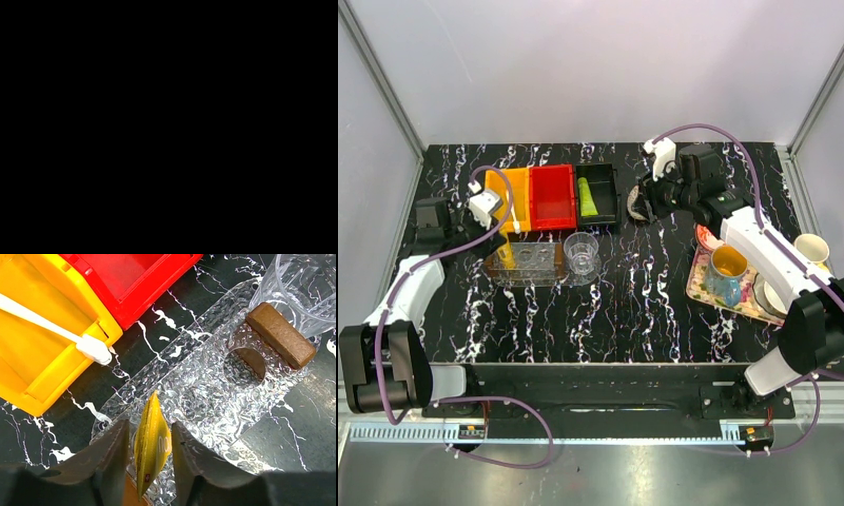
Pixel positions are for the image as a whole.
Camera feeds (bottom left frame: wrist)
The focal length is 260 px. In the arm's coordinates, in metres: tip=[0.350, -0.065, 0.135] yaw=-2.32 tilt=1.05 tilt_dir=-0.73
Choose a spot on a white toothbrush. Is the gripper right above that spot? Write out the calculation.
White toothbrush: pixel (39, 322)
Spot straight below the gripper: (149, 427)
Offset right in the picture ≈ -0.113 m
Offset up in the picture ≈ 0.105 m
Picture right, in the arm's axes = (cos(yaw), sin(yaw)) = (cos(-2.32), sin(-2.32)) = (-0.681, -0.732)
Picture up, in the arm's axes = (-sin(yaw), cos(yaw)) = (0.732, -0.681)
Move = offset right · picture right + offset up · picture up = -0.113 · (-0.681, -0.732) + 0.105 · (0.732, -0.681) = (0.154, 0.011) m
Goal = tip + move = (0.350, -0.065) + (0.154, 0.011) = (0.504, -0.054) m
Length of the move = √(0.154² + 0.011²) = 0.154 m
Lined up (within 0.02 m)? 0.154 ≥ 0.02, so no
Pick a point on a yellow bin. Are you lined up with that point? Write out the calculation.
Yellow bin: pixel (0, 359)
Spot straight below the gripper: (149, 427)
Offset right in the picture ≈ -0.166 m
Offset up in the picture ≈ 0.075 m
Picture right, in the arm's axes = (cos(yaw), sin(yaw)) = (cos(-2.32), sin(-2.32)) = (-0.681, -0.732)
Picture up, in the arm's axes = (-sin(yaw), cos(yaw)) = (0.732, -0.681)
Move = offset right · picture right + offset up · picture up = -0.166 · (-0.681, -0.732) + 0.075 · (0.732, -0.681) = (0.168, 0.070) m
Goal = tip + move = (0.350, -0.065) + (0.168, 0.070) = (0.518, 0.005) m
Length of the move = √(0.168² + 0.070²) = 0.182 m
Lined up (within 0.02 m)? 0.182 ≥ 0.02, so no
